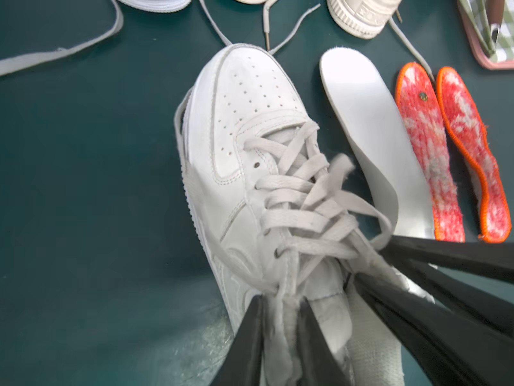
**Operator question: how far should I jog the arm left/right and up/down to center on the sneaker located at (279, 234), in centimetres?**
left: 0.0 centimeters and up: 3.1 centimeters

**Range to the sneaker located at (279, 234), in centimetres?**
9.0 centimeters

